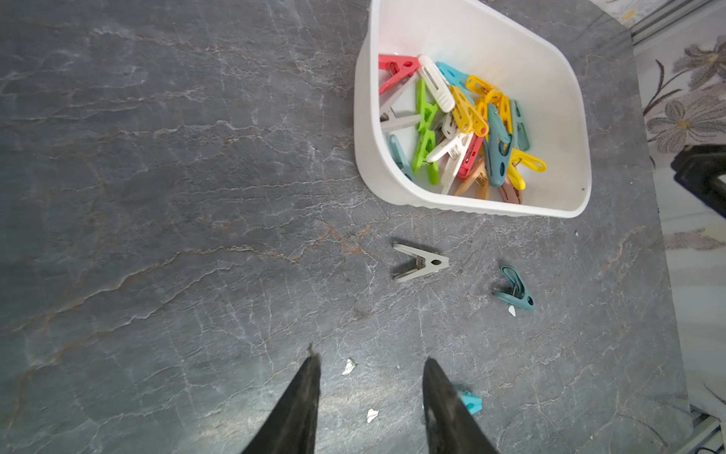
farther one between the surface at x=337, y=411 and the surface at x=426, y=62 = The surface at x=426, y=62
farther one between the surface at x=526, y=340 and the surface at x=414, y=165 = The surface at x=526, y=340
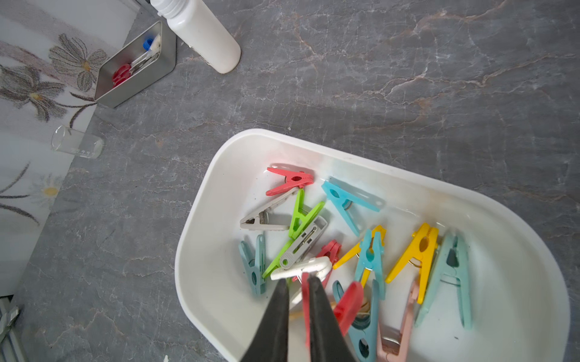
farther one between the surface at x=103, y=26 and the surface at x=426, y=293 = The surface at x=103, y=26
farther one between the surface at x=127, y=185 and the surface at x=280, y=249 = The surface at x=127, y=185
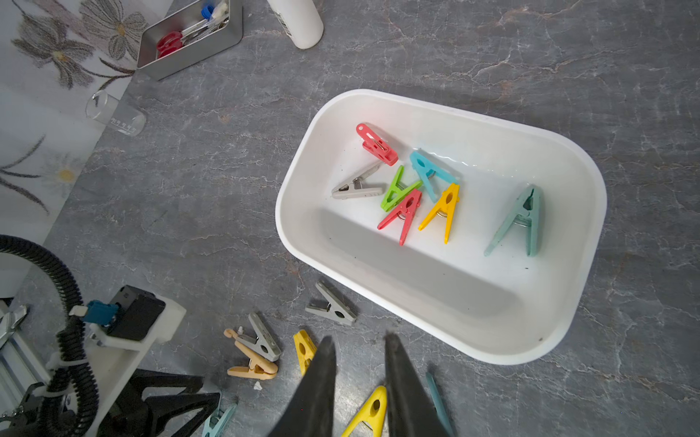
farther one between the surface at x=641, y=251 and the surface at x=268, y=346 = The surface at x=268, y=346
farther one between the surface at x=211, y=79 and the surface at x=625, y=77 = The surface at x=211, y=79
